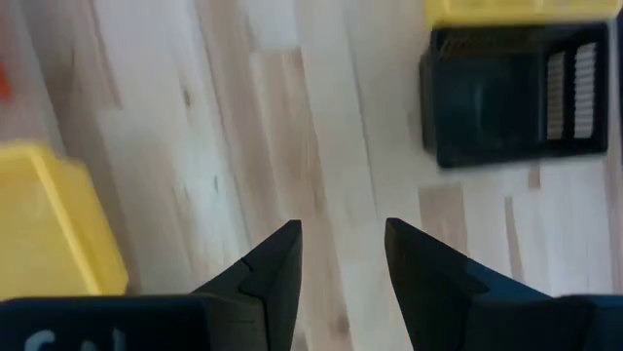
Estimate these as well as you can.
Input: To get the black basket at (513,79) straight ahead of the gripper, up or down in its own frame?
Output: To aim directly at the black basket at (513,79), the end effector must shift, in its own frame, up.
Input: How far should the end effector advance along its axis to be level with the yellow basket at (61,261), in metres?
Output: That'd be 0.087 m.
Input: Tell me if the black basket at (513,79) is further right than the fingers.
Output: Yes
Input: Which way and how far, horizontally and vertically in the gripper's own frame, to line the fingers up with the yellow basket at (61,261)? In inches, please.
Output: Go 7.3 in to the left and 2.9 in down.
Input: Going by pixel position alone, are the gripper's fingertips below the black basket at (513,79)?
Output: Yes.
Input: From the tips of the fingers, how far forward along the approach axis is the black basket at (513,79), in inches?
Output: That'd be 8.7 in.
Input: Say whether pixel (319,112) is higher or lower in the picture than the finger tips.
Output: In the picture, pixel (319,112) appears higher than the finger tips.
